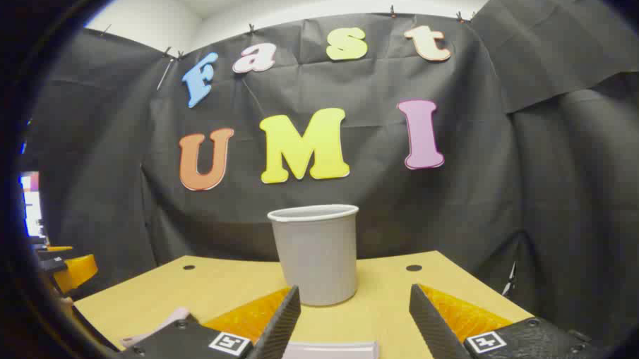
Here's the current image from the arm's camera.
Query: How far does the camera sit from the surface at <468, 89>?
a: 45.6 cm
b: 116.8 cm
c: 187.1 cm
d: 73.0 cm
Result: d
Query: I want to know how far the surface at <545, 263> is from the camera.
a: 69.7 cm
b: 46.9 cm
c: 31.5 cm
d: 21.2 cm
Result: b
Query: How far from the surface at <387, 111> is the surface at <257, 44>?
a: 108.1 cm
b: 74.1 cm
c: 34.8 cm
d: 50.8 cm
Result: b
